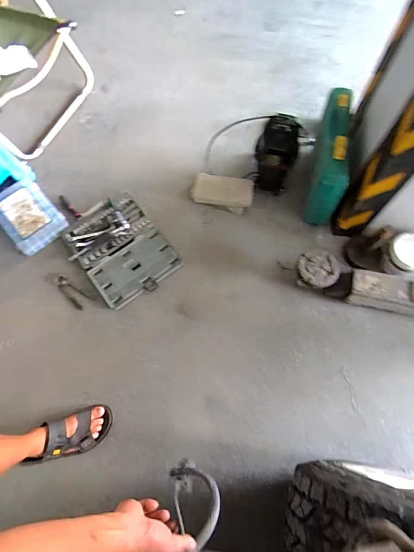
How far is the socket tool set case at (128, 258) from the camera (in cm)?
119.4
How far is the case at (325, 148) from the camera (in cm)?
114.3
